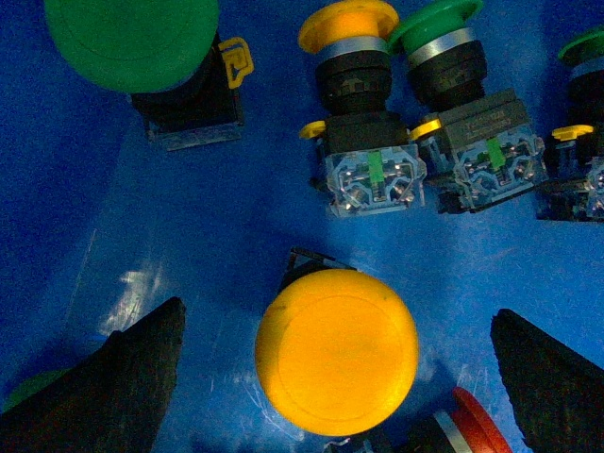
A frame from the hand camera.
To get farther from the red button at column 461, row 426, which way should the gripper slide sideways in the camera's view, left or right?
left
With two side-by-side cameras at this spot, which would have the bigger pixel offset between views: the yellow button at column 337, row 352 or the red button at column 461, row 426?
the yellow button
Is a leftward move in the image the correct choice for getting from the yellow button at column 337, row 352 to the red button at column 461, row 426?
no
